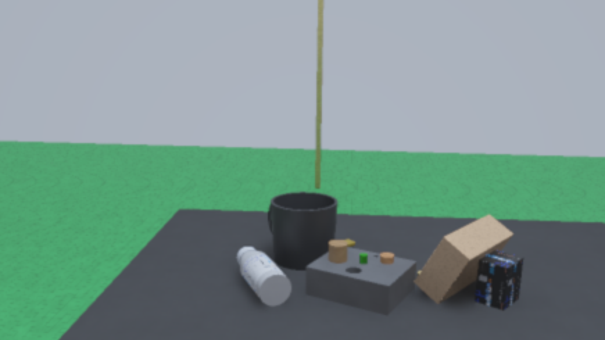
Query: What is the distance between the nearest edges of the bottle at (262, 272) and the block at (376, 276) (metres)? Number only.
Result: 0.027
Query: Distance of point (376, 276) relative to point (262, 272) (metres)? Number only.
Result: 0.144
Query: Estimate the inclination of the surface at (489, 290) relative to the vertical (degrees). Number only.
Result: 0
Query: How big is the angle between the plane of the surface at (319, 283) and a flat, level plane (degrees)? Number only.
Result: 90
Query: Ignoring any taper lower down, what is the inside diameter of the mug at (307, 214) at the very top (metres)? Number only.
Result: 0.091
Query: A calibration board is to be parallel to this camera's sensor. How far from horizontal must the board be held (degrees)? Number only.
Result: 76
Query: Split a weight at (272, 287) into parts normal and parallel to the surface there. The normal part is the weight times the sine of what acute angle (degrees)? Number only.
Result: 0
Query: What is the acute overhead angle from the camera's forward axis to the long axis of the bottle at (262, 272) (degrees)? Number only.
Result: 22
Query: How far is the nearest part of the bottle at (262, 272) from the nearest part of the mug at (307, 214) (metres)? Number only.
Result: 0.032
